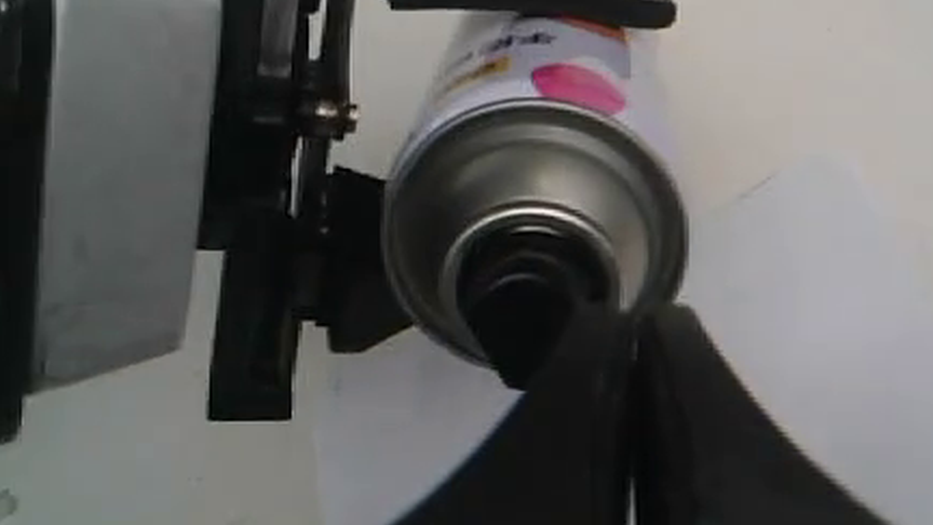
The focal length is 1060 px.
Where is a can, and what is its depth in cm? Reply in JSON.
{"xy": [530, 193], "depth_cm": 18.7}
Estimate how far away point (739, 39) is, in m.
0.447
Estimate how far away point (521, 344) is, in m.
0.178
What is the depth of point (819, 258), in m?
0.372
